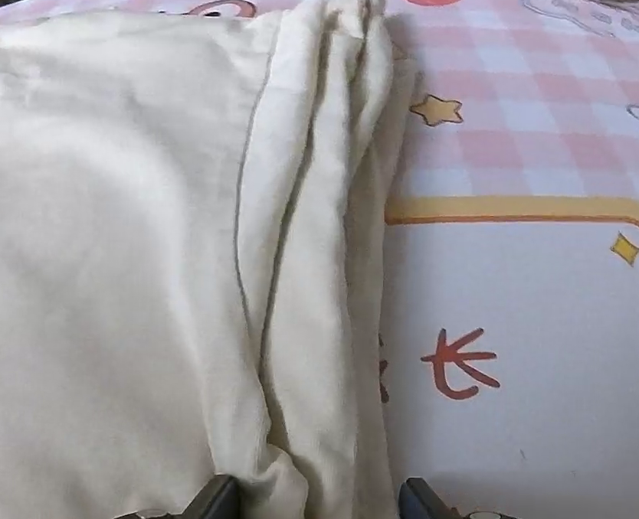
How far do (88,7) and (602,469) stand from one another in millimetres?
456

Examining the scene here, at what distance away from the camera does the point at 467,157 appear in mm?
246

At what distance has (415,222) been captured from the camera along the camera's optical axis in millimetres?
223

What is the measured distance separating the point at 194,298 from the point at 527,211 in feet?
0.445

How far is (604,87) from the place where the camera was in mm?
278

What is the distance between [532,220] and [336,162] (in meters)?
0.083

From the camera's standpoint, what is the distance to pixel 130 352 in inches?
6.89

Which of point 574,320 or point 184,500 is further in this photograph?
point 574,320

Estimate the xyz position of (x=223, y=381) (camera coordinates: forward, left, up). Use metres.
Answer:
(0.154, 0.027, -0.033)

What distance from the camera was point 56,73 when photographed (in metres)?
0.285

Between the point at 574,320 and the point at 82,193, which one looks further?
the point at 82,193

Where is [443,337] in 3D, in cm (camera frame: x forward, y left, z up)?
(18.9, -4.2, -2.6)

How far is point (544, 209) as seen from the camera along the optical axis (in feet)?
0.734

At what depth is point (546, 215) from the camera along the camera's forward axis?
0.221 meters

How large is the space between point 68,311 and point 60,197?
0.197 ft

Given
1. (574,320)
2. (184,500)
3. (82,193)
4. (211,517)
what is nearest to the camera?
(211,517)

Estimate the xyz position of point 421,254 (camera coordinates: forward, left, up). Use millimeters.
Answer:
(213, -38, 2)

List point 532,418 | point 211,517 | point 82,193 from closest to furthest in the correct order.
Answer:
point 211,517
point 532,418
point 82,193

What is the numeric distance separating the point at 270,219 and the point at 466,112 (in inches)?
5.06

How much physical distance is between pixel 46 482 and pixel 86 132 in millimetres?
157

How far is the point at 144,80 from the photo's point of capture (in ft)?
0.874

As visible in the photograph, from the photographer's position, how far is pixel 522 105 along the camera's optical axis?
269 mm

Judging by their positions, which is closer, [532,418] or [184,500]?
[184,500]
